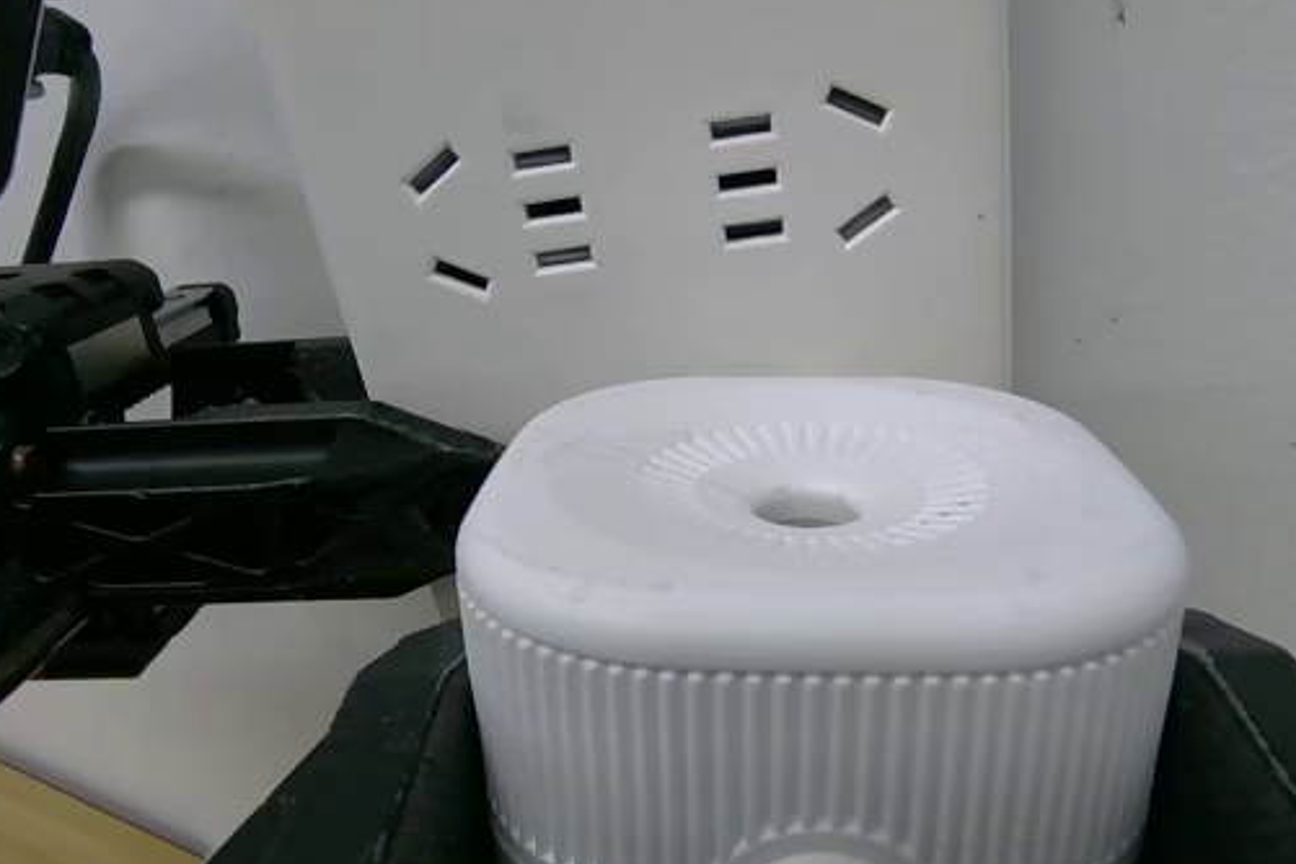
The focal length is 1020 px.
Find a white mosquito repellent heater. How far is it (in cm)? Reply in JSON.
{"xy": [813, 655], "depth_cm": 6.4}
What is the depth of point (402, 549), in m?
0.132
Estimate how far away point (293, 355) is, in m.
0.166
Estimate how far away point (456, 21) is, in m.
0.108
